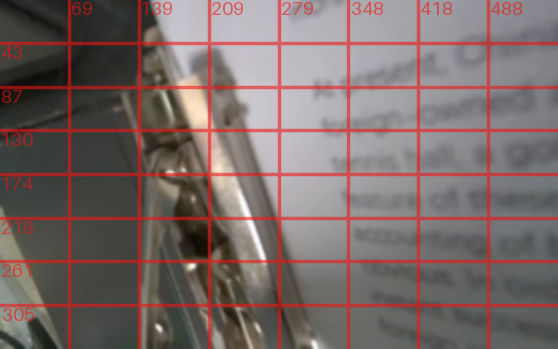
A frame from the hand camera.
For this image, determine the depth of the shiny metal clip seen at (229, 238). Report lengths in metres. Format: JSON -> {"answer_m": 0.104}
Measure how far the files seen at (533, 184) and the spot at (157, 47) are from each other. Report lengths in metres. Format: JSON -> {"answer_m": 0.068}
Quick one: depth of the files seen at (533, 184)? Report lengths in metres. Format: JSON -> {"answer_m": 0.064}
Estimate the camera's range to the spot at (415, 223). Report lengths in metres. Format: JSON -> {"answer_m": 0.076}
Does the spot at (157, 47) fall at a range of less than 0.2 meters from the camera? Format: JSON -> {"answer": true}
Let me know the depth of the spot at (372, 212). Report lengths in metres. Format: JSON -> {"answer_m": 0.081}
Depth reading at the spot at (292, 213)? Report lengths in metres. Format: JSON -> {"answer_m": 0.093}
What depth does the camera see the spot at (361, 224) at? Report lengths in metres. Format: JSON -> {"answer_m": 0.083}
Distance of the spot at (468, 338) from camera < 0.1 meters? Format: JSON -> {"answer": true}
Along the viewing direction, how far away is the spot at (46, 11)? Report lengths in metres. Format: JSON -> {"answer_m": 0.075}
